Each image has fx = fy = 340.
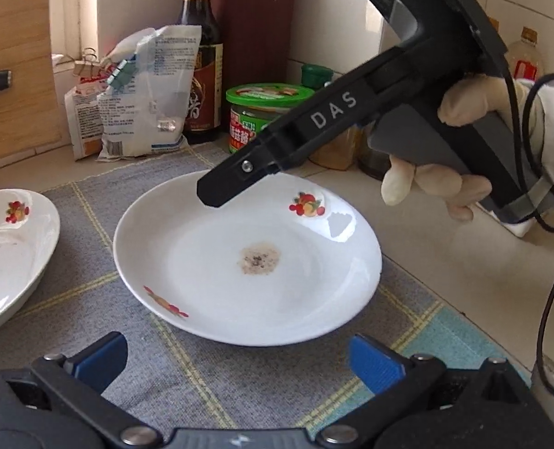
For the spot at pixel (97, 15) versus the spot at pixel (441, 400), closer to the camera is the spot at pixel (441, 400).
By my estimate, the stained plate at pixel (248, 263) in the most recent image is 10 inches from the camera.
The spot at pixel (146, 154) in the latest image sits 15 inches from the camera.
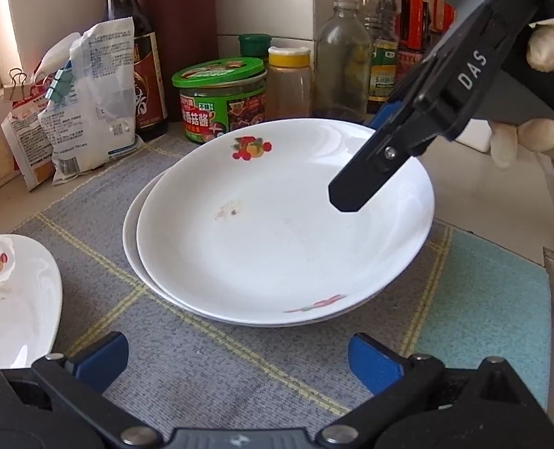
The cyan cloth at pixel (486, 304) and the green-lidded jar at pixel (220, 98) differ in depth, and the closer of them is the cyan cloth.
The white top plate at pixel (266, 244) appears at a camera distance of 8 inches.
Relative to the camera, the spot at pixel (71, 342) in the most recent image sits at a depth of 6 inches.
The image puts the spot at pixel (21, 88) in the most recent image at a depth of 11 inches.
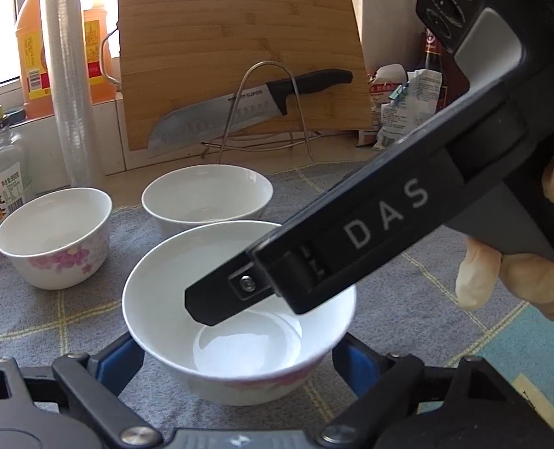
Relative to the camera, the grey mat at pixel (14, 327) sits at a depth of 8 inches.
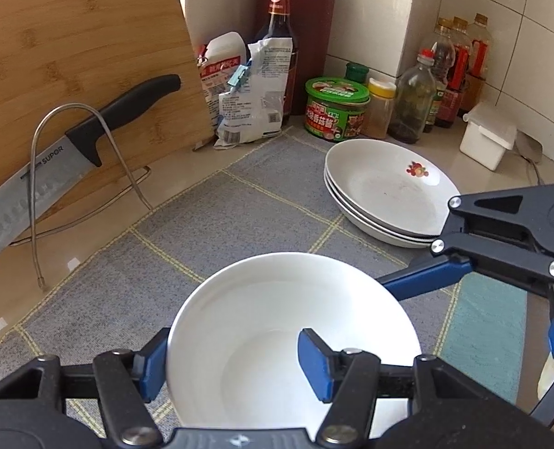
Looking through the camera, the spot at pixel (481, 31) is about 25 inches away.
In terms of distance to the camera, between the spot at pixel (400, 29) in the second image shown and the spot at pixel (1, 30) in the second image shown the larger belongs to the spot at pixel (400, 29) in the second image shown.
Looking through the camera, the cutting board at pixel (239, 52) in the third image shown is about 16 inches away.
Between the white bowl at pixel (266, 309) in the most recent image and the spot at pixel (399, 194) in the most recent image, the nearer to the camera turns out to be the white bowl at pixel (266, 309) in the most recent image.
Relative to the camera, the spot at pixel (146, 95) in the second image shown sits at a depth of 14 inches.
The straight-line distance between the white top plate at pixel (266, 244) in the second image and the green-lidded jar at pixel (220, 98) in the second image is 7 inches.
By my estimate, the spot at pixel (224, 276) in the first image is 9 inches from the camera.
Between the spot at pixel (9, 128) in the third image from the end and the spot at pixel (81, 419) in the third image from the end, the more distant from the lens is the spot at pixel (9, 128) in the third image from the end.
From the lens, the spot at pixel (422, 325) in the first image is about 9 inches away.
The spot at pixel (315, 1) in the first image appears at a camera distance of 16 inches.
